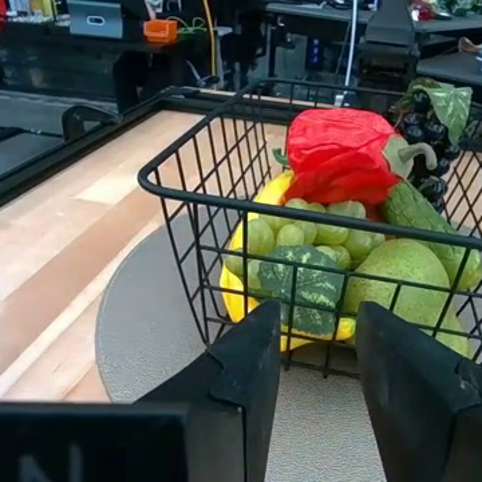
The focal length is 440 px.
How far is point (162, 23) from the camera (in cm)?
203.3
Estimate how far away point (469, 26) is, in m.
1.284
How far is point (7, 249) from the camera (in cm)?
38.0
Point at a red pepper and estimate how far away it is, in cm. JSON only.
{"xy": [340, 138], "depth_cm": 30.6}
